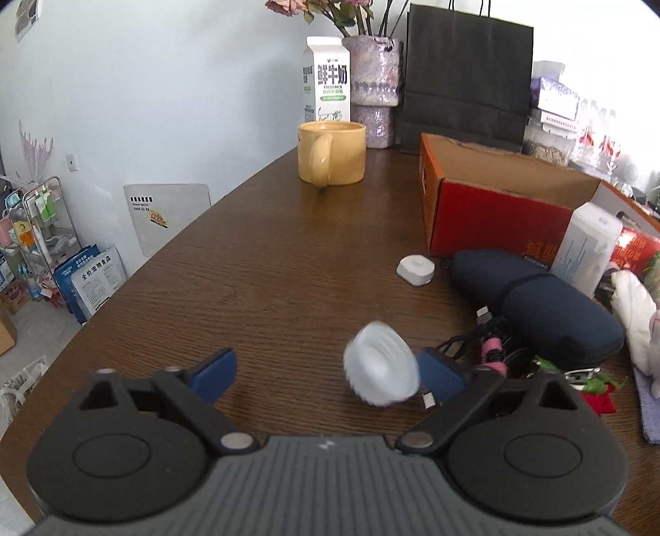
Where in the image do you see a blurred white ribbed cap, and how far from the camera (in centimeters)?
[381,365], 13.8 centimeters

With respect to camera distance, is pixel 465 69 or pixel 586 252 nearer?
pixel 586 252

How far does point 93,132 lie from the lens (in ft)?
2.773

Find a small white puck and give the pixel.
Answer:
(415,269)

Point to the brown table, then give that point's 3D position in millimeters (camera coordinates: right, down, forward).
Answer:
(268, 268), at (-48, -5, 246)

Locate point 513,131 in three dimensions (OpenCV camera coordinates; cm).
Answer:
(36.3, -28.1, 47.5)

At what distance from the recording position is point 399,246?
0.272m

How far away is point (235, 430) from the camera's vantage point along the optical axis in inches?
2.47

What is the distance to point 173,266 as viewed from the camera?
24.9cm

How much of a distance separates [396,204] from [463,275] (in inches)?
6.71

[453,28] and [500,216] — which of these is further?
[453,28]

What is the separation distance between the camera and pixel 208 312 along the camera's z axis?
20.4 centimetres

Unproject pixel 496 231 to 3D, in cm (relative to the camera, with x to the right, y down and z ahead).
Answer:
(13.8, -3.6, 22.5)

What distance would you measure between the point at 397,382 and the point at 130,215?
4.049ft

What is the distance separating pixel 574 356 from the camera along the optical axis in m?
0.112

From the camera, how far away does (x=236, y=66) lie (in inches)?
25.03

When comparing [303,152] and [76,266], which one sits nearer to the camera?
[303,152]

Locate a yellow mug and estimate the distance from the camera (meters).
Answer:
[332, 153], 0.365 meters

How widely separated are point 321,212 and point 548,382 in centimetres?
28.6

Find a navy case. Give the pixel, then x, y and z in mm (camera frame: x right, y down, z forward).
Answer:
(544,305), at (121, 17, 141)

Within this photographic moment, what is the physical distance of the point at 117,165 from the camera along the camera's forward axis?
905 mm

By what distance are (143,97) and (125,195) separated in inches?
16.16
